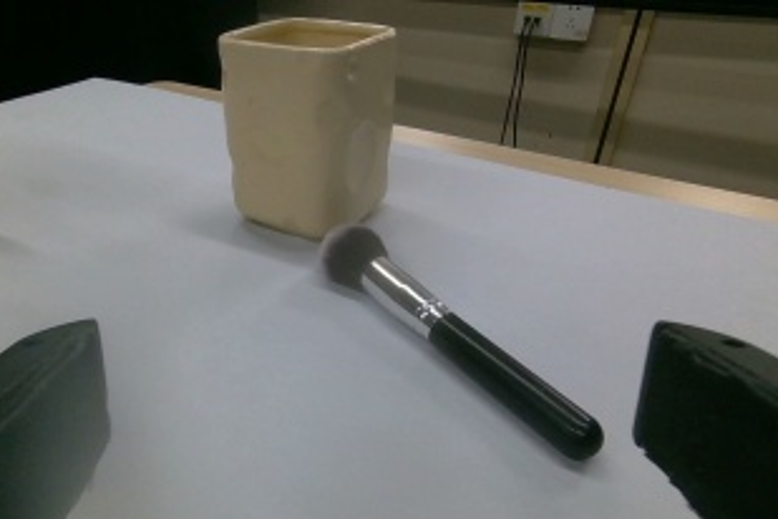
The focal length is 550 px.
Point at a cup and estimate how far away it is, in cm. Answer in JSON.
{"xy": [308, 69], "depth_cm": 26.7}
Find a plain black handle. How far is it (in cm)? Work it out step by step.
Position in the image: (540, 404)
Endpoints: (437, 326), (596, 449)
Apparent size = sqrt((596 - 437)^2 + (449 - 326)^2) = 201 px
Actual size: about 7.8 cm
Distance = focal length * actual size / apparent size = 550 * 7.8 / 201 = 21.3 cm
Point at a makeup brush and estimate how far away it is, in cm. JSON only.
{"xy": [356, 263], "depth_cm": 27.7}
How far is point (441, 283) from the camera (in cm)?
29.3
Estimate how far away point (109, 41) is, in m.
1.042
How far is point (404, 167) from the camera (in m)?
0.424
